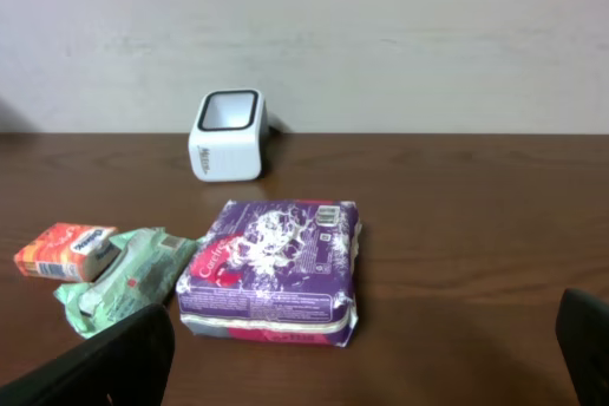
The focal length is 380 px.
the on-screen vertical direction for getting the white scanner to the teal packet is down
The sideways direction that takes the gripper toward the white scanner is left.
compared to the teal packet, the white scanner is more to the right in this shot.
